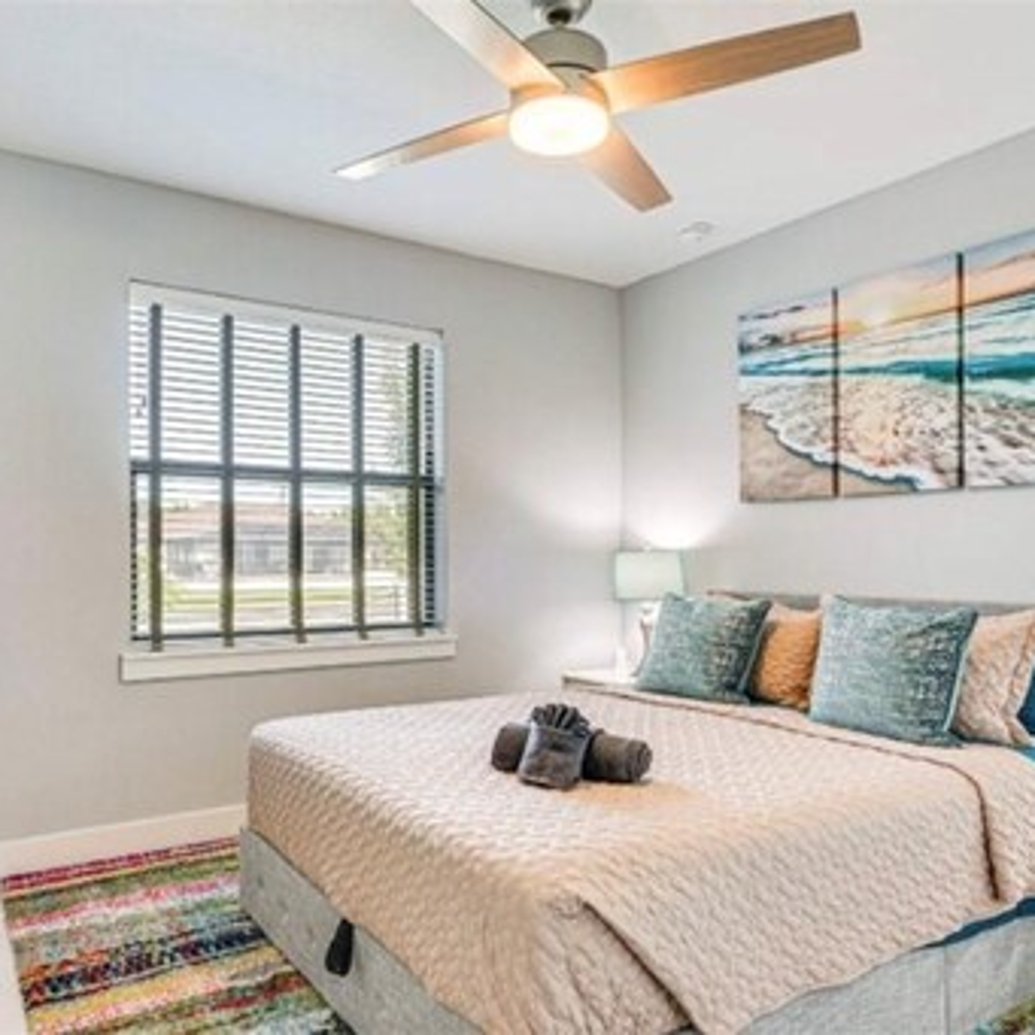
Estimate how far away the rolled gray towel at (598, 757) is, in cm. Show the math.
Edge pixels: (492, 746), (652, 760)
Actual size ≈ 38.6 cm
Size in pixels = √((652 - 492)² + (760 - 746)²) = 161 px
Focal length ≈ 920 px
Distance from the camera = focal length · actual size / size in pixels = 920 · 38.6 / 161 = 220.6 cm
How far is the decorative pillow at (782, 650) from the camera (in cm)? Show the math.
Edge pixels: (794, 607), (776, 705)
Actual size ≈ 36.1 cm
Size in pixels = √((794 - 776)² + (705 - 607)²) = 100 px
Distance from the camera = focal length · actual size / size in pixels = 920 · 36.1 / 100 = 332.1 cm
